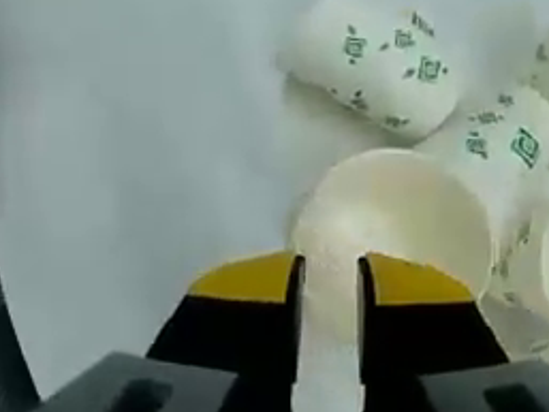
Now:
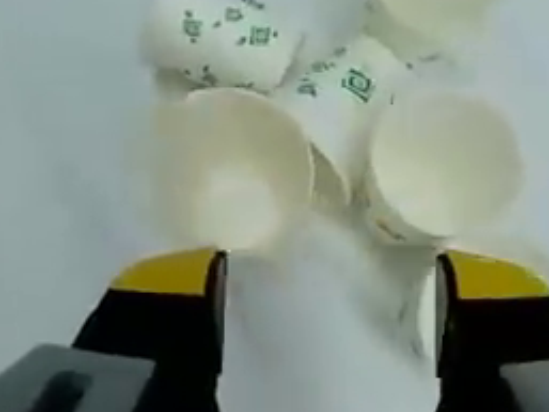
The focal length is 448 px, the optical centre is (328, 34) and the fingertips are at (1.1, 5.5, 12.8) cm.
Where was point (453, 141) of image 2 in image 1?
out of view
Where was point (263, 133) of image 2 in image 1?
[455, 216]
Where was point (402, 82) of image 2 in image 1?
out of view
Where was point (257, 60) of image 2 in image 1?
[421, 99]
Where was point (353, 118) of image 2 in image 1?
[517, 185]
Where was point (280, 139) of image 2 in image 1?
[469, 225]
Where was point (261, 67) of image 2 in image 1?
[424, 106]
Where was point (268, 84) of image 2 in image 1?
[426, 126]
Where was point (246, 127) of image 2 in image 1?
[440, 207]
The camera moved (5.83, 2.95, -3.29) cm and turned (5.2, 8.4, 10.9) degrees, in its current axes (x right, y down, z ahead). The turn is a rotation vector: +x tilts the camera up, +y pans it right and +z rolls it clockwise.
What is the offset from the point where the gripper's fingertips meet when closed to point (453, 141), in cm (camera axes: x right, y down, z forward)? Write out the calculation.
Same point in image 1: out of view, so can't triangulate
Estimated depth ≈ 19.3 cm
Right of the camera ≈ 5.7 cm
Down from the camera ≈ 4.9 cm
Offset = (right, down, depth) - fingertips = (5.7, 4.9, 19.3) - (1.1, 5.5, 12.8) = (4.6, -0.6, 6.5) cm
Would closing now pinch that exact spot? no
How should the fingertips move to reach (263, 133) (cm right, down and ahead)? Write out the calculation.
Same point in image 1: (455, 216)
Lens distortion: significant, but it mostly cancels in the depth
Without the rotation = (455, 216) rotated by (-5.2, -8.4, -10.9) degrees = (426, 236)
Shift in x = 426 - 263 = 163 px
Pixels from centre = 426 - 328 = 98 px
Depth = (focal length · move right - pixels from centre · move ahead) / shift = (448 · 5.83 - 98 · (-3.29)) / 163 = (2611.84 - (-322.42)) / 163 = 2934.26 / 163 = 18.0 cm
Right of the camera ≈ -2.7 cm
Down from the camera ≈ 4.1 cm
Offset = (right, down, depth) - fingertips = (-2.7, 4.1, 18.0) - (1.1, 5.5, 12.8) = (-3.8, -1.4, 5.2) cm
Would closing now pinch that exact spot? no
